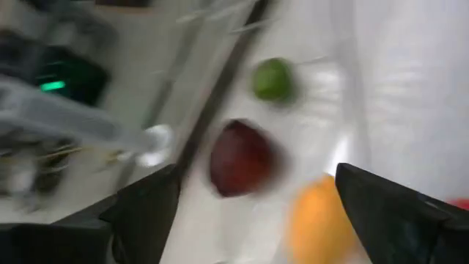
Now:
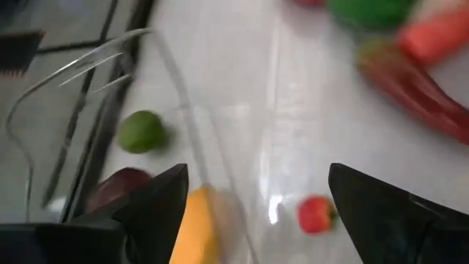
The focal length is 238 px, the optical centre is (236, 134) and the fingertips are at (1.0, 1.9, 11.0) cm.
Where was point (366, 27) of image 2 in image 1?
out of view
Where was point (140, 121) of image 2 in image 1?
[270, 70]
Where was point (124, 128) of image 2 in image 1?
[256, 73]
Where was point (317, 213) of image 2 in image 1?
out of view
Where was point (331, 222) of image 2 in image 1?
out of view
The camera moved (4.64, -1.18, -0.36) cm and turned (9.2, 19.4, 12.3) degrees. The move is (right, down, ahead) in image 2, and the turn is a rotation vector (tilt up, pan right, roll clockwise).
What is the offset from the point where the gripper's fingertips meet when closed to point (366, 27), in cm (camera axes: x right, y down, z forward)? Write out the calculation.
Match in image 1: out of view, so can't triangulate
Estimated depth ≈ 23.3 cm
Right of the camera = (x - centre x) * depth / focal length = (366 - 236) * 23.3 / 238 = 12.7 cm
Down from the camera = (y - centre y) * depth / focal length = (27 - 134) * 23.3 / 238 = -10.5 cm
From the fingertips = (right, down, depth) - fingertips = (12.7, -10.5, 23.3) - (1.0, 1.9, 11.0) = (11.7, -12.4, 12.3) cm
Is that point where the fingertips would close? no
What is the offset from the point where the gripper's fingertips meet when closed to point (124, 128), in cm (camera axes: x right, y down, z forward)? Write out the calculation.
Match in image 1: (256, 73)
Lens distortion: small
Corrected for the turn = (256, 73) rotated by (-9.2, -19.4, -12.3) degrees = (165, 117)
Shift in x = 165 - 124 = 41 px
Pixels from centre = 165 - 236 = -71 px
Depth = (focal length * move right - pixels from centre * move ahead) / shift = (238 * 4.64 - (-71) * (-0.36)) / 41 = (1104.32 - 25.56) / 41 = 1078.76 / 41 = 26.3 cm
Right of the camera = (x - centre x) * depth / focal length = (124 - 236) * 26.3 / 238 = -12.4 cm
Down from the camera = (y - centre y) * depth / focal length = (128 - 134) * 26.3 / 238 = -0.7 cm
From the fingertips = (right, down, depth) - fingertips = (-12.4, -0.7, 26.3) - (1.0, 1.9, 11.0) = (-13.4, -2.6, 15.3) cm
Is that point where the fingertips would close? no
